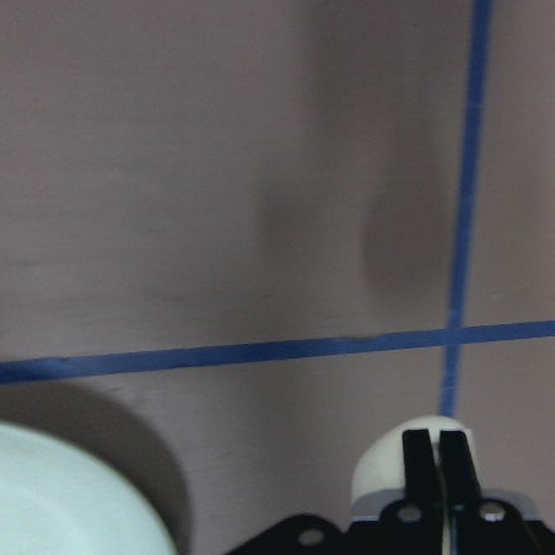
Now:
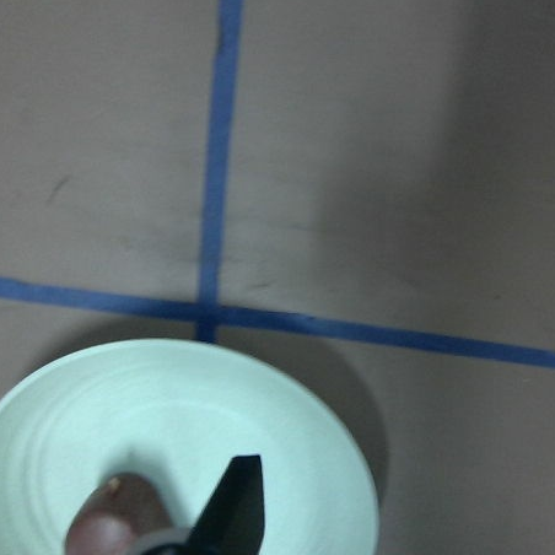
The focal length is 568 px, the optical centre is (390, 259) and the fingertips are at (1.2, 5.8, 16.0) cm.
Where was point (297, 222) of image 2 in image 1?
[23, 260]
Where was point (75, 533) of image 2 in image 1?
out of view
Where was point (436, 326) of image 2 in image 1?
[208, 338]
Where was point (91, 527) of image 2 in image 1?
out of view
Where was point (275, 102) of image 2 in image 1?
out of view
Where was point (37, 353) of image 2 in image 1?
out of view
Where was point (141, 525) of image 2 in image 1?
out of view
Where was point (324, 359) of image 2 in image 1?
[88, 401]
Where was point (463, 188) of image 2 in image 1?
[204, 190]
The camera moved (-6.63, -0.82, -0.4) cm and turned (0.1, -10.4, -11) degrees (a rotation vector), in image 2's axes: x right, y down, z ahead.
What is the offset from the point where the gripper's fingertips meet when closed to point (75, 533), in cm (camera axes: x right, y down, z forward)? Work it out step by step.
Same point in image 1: out of view, so can't triangulate
Depth by eye ≈ 26.4 cm
Right of the camera = (x - centre x) · depth / focal length = (75 - 390) · 26.4 / 568 = -14.6 cm
Down from the camera = (y - centre y) · depth / focal length = (533 - 259) · 26.4 / 568 = 12.7 cm
From the fingertips = (right, down, depth) - fingertips = (-14.6, 12.7, 26.4) - (1.2, 5.8, 16.0) = (-15.8, 6.9, 10.4) cm
Between the fingers? no
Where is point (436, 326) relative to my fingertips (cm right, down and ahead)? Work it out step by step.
Same point in image 1: (208, 338)
Lens distortion: small
With the camera's turn undone = (208, 338) rotated by (-0.1, 10.4, 11) degrees = (305, 311)
Shift in x = 305 - 436 = -131 px
Pixels from centre = 305 - 390 = -85 px
Depth = (focal length · move right - pixels from centre · move ahead) / shift = (568 · (-6.63) - (-85) · (-0.4)) / (-131) = (-3765.84 - 34) / (-131) = -3799.84 / (-131) = 29.0 cm
Right of the camera = (x - centre x) · depth / focal length = (436 - 390) · 29.0 / 568 = 2.3 cm
Down from the camera = (y - centre y) · depth / focal length = (326 - 259) · 29.0 / 568 = 3.4 cm
From the fingertips = (right, down, depth) - fingertips = (2.3, 3.4, 29.0) - (1.2, 5.8, 16.0) = (1.1, -2.4, 13.0) cm
Between the fingers? no
